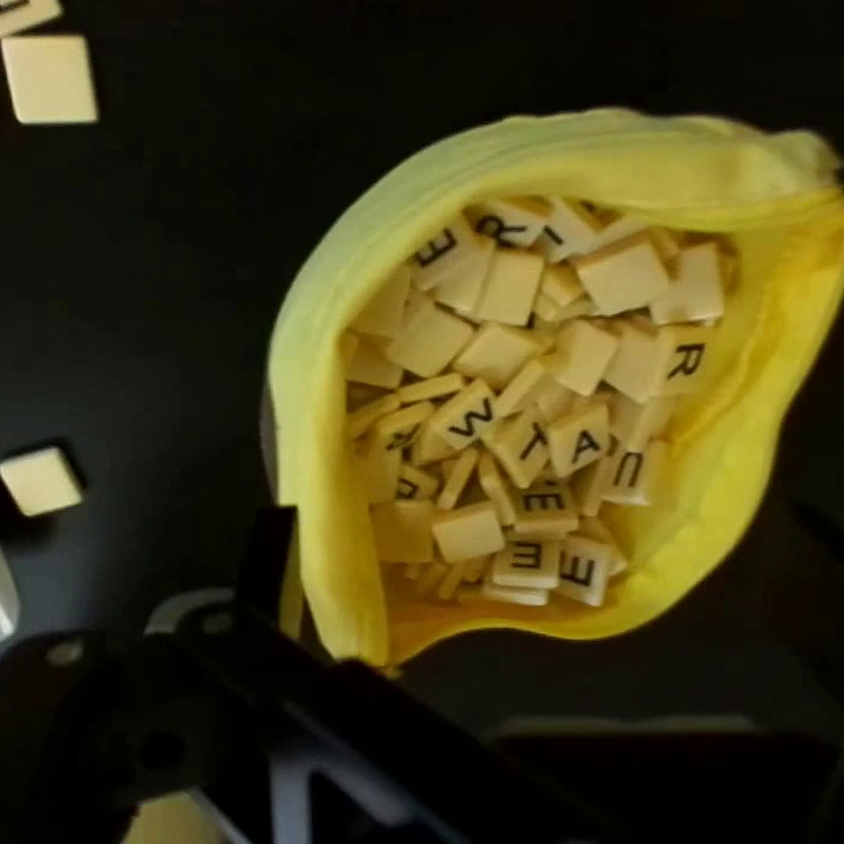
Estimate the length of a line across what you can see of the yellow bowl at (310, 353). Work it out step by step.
Real size ≈ 13.1 cm
Edges: (265, 411), (813, 366)
Apparent size = √((813 − 265)² + (411 − 366)²) = 550 px
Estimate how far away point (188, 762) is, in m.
0.115
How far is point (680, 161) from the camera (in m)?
0.163
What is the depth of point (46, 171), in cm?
21.3
